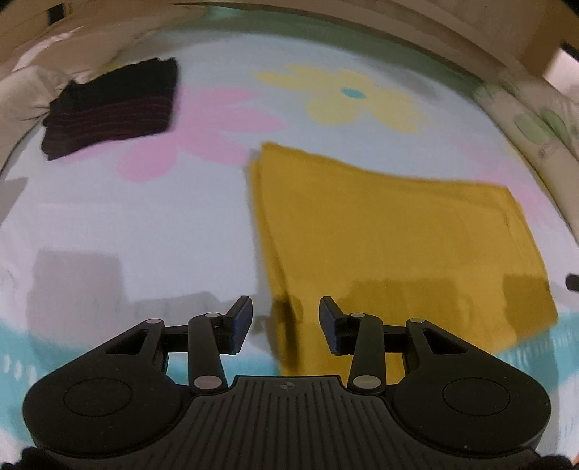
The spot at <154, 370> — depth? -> Maybe 2.4 in.
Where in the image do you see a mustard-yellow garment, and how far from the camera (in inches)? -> <391, 235>, 9.6 in
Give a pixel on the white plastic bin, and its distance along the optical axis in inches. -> This photo doesn't show any white plastic bin.
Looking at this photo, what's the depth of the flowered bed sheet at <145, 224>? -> The camera is 8.3 in from the flowered bed sheet at <145, 224>.
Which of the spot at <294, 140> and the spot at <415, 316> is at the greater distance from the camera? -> I think the spot at <294, 140>.
